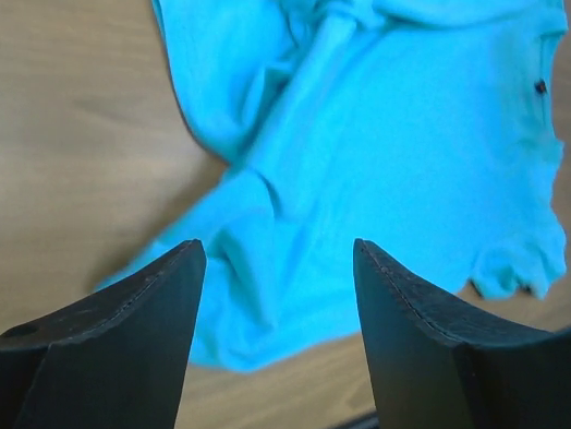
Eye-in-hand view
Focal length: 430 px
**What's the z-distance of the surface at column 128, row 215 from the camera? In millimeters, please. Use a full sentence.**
Along the camera's viewing axis, the surface at column 128, row 215 is 251 mm out.

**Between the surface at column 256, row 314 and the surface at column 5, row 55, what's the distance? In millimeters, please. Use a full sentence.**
The estimated distance from the surface at column 5, row 55 to the surface at column 256, row 314 is 203 mm.

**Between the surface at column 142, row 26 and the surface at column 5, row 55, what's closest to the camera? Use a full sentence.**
Looking at the surface at column 142, row 26 and the surface at column 5, row 55, what sits nearer the lens is the surface at column 5, row 55.

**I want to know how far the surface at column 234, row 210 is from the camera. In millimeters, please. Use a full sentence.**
The surface at column 234, row 210 lies at roughly 266 mm from the camera.

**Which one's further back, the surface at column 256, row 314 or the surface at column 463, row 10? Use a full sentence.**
Given the surface at column 256, row 314 and the surface at column 463, row 10, the farther one from the lens is the surface at column 463, row 10.

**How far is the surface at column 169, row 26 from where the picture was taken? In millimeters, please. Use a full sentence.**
Looking through the camera, the surface at column 169, row 26 is about 260 mm away.

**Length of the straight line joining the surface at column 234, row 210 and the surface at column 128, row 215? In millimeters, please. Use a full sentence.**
Measured in 3D, the distance from the surface at column 234, row 210 to the surface at column 128, row 215 is 63 mm.

